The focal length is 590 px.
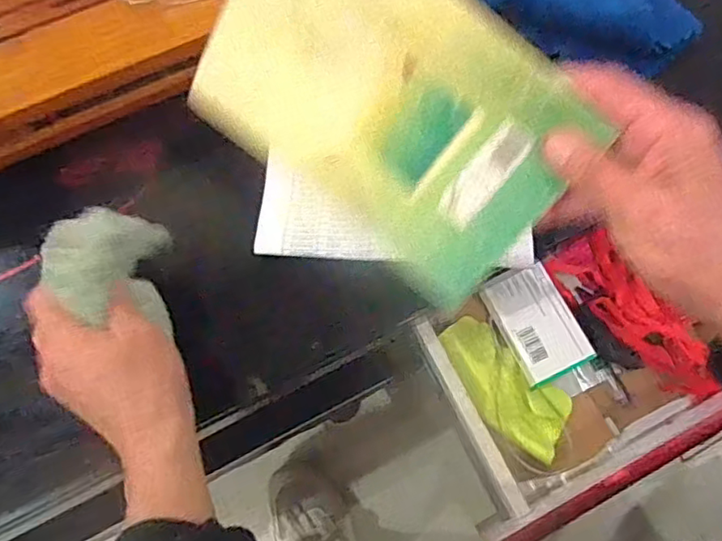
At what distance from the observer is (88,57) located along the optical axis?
1.544 feet

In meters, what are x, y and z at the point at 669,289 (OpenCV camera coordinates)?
(0.139, 0.009, 0.255)

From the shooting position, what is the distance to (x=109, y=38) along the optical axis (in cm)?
46.8

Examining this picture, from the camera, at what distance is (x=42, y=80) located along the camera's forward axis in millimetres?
466

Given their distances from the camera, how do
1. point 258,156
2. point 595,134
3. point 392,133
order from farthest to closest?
1. point 258,156
2. point 392,133
3. point 595,134

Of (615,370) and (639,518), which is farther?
(639,518)

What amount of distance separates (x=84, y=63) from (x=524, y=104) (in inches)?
14.04

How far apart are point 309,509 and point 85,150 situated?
0.489 metres

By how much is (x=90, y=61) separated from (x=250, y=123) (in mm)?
207

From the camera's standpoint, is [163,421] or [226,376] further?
[226,376]

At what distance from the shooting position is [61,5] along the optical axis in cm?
48.2

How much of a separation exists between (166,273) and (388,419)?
408mm

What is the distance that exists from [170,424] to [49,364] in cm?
8.0

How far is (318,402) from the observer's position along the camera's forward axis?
718 millimetres

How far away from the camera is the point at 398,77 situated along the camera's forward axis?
30.0 centimetres

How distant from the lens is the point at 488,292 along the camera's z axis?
550 mm

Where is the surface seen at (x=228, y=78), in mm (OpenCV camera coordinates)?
(-73, -107, 333)

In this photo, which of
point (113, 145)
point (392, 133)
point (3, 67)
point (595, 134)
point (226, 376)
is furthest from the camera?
point (226, 376)

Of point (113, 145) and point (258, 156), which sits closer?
point (258, 156)

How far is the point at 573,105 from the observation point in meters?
0.268

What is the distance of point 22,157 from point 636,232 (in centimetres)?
45.9

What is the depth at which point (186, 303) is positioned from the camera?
592 mm

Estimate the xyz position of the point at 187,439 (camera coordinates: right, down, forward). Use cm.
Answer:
(-9.9, 9.7, 36.3)
